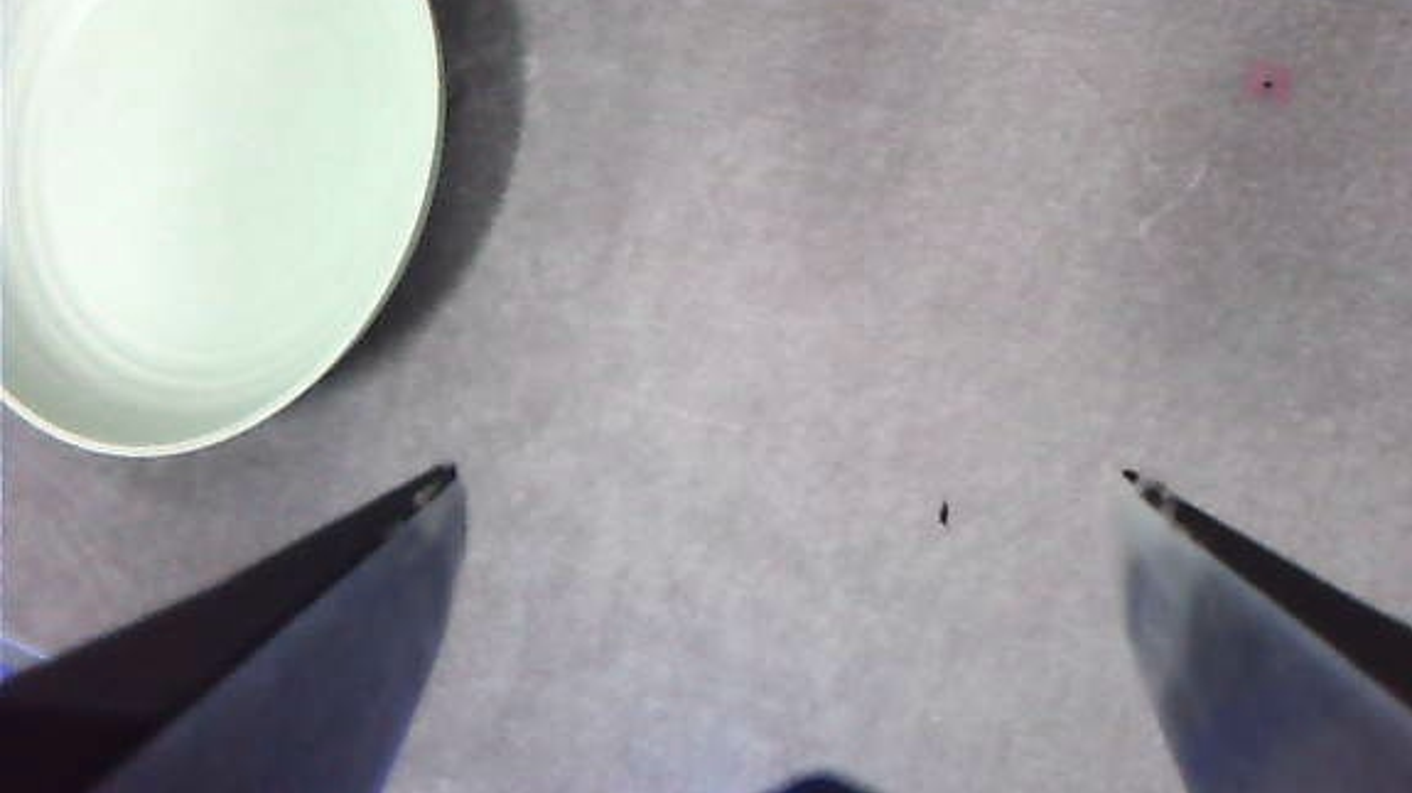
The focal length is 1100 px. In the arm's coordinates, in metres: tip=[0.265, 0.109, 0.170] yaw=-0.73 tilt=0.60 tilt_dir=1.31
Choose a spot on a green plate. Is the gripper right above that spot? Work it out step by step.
Green plate: at (209, 126)
Where the gripper would land: (980, 477)
Error right in the picture ~ -0.249 m
Error up in the picture ~ 0.110 m
Picture right, in the arm's axes = (cos(yaw), sin(yaw)) = (cos(-0.73), sin(-0.73)) = (0.745, -0.667)
Picture up, in the arm's axes = (-sin(yaw), cos(yaw)) = (0.667, 0.745)
Move = error right * picture right + error up * picture up = -0.249 * (0.745, -0.667) + 0.110 * (0.667, 0.745) = (-0.112, 0.248) m
Target = tip + move = (0.265, 0.109) + (-0.112, 0.248) = (0.153, 0.357) m
Length of the move = sqrt((-0.112)**2 + 0.248**2) = 0.272 m
Lined up (within 0.02 m)? 0.272 >= 0.02, so no
